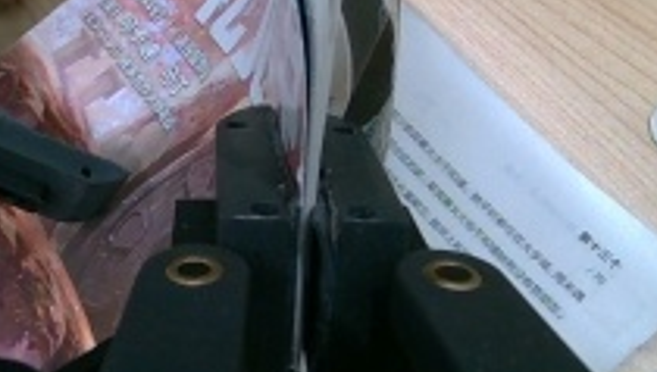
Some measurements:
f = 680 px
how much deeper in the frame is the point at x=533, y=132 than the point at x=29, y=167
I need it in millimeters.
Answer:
56 millimetres
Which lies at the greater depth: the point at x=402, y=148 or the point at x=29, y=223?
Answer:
the point at x=402, y=148
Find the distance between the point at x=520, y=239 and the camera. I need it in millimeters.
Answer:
204 millimetres
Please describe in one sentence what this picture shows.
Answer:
A black gripper with brass-coloured rings in its holes has its jaws closed around something thin and upright, with a white sheet of printed text on a wood-grained surface to the right and a colourful printed item with pale lettering to the left.
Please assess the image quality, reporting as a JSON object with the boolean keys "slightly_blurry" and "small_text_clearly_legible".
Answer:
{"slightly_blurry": true, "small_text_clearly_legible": false}
